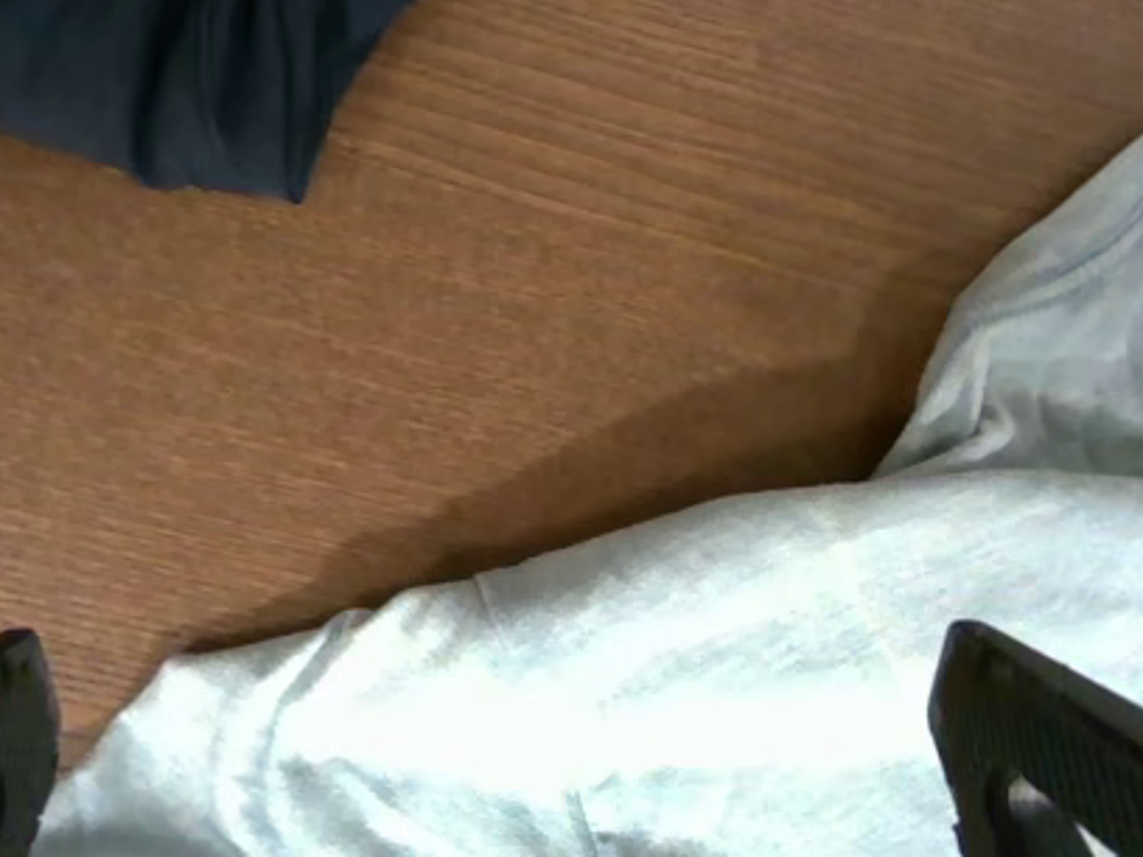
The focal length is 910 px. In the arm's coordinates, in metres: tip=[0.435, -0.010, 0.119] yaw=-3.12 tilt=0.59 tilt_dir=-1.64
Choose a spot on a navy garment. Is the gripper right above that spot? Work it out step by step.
Navy garment: pixel (147, 29)
Going straight down, the gripper lands at: (464, 563)
Error right in the picture ≈ -0.071 m
Error up in the picture ≈ 0.117 m
Picture right, in the arm's axes = (cos(yaw), sin(yaw)) = (cos(-3.12), sin(-3.12)) = (-1.000, -0.022)
Picture up, in the arm's axes = (-sin(yaw), cos(yaw)) = (0.022, -1.000)
Move = error right × picture right + error up × picture up = -0.071 × (-1.000, -0.022) + 0.117 × (0.022, -1.000) = (0.074, -0.115) m
Target = tip + move = (0.435, -0.010) + (0.074, -0.115) = (0.509, -0.125) m
Length of the move = √(0.074² + (-0.115)²) = 0.137 m
Lined up (within 0.02 m)? 0.137 ≥ 0.02, so no
